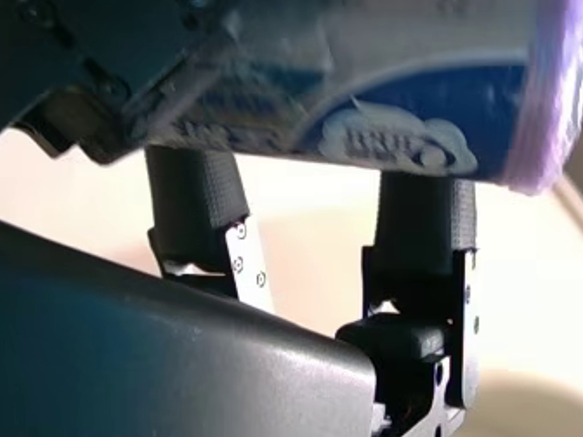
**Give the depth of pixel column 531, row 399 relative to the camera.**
Roughly 0.838 meters

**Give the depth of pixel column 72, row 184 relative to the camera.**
Roughly 0.535 meters

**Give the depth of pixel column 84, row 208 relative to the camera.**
Roughly 0.568 meters

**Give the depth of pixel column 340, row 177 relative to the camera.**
Roughly 0.767 meters

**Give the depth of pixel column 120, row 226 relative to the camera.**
Roughly 0.617 meters

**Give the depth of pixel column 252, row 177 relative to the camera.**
Roughly 0.670 meters

